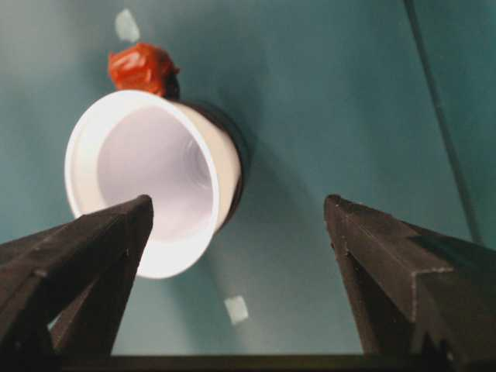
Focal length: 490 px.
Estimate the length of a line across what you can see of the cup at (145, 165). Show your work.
Actual span ≈ 7.6 cm
Edge pixels: (86, 111), (215, 230)
Span in the image = sqrt((215 - 86)^2 + (230 - 111)^2) = 176 px
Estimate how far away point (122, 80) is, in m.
0.22
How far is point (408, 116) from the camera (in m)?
0.28
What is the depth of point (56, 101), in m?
0.29
